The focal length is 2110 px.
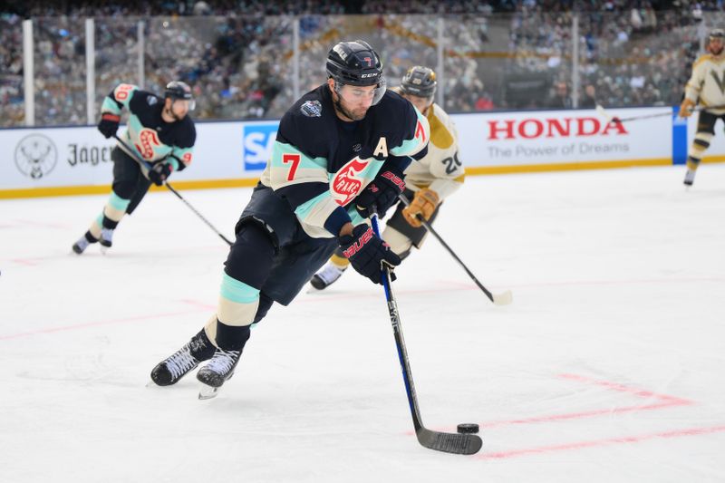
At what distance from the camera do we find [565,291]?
32.1 feet

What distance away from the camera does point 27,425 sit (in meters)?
5.70

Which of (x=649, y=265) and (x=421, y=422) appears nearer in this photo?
(x=421, y=422)

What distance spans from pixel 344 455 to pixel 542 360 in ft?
6.92

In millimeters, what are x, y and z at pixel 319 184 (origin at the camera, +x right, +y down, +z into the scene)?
(-119, -157, 5811)

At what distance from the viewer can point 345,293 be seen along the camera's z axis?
9998 mm

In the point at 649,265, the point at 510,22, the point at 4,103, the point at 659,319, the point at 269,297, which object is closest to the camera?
the point at 269,297

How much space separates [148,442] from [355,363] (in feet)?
5.94

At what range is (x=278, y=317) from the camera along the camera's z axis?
873 cm

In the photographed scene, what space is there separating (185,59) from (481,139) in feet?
11.0

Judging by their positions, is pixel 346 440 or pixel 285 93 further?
pixel 285 93

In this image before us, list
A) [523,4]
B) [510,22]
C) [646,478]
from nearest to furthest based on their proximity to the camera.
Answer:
[646,478] < [510,22] < [523,4]

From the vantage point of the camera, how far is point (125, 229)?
14.9 metres

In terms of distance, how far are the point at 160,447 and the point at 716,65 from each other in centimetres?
1352

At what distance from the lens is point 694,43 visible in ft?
78.4

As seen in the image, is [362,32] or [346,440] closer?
[346,440]

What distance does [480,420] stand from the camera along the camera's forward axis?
5723 millimetres

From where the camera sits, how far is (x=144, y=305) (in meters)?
9.44

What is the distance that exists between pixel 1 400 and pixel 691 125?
17.9 m

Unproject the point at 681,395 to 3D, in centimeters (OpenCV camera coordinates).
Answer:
(93, 45, 613)

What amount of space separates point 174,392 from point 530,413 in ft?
3.86

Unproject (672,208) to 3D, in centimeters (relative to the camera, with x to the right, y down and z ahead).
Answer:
(236, -25, 1603)

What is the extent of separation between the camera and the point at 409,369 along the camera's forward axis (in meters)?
5.55
